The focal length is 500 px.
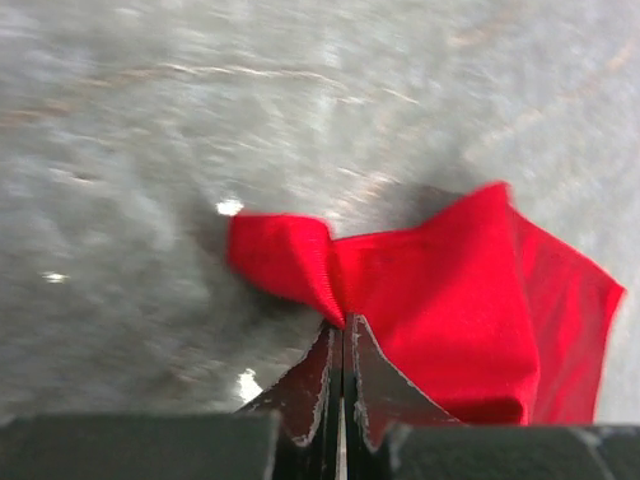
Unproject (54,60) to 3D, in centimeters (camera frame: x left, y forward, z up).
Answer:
(5.2, 10.2, 3.5)

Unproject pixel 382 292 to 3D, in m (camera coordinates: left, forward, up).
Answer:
(-0.022, 0.175, -0.019)

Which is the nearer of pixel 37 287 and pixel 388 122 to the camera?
pixel 37 287

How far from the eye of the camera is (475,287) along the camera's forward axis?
7.35 inches

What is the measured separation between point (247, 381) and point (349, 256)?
0.053m

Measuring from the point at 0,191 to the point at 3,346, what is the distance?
0.030 metres

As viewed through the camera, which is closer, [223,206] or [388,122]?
[223,206]

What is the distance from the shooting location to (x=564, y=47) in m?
0.301

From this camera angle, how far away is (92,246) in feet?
0.356

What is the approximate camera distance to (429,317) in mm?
176

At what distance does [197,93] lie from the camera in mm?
124

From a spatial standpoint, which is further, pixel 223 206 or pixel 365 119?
pixel 365 119

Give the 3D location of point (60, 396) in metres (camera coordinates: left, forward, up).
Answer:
(0.054, 0.105, -0.033)

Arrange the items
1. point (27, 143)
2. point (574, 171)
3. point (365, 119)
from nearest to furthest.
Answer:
point (27, 143)
point (365, 119)
point (574, 171)

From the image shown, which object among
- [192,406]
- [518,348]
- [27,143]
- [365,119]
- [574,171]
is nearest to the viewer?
[27,143]

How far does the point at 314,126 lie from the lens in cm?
15.3

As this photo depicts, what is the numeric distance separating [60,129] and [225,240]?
0.046 meters

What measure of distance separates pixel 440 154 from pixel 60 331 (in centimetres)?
15.5

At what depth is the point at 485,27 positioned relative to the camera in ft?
0.744

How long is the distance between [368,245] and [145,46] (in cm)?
9.3

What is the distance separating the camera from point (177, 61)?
4.74 inches

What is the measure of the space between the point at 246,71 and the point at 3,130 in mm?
60

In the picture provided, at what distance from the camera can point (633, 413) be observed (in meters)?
0.572
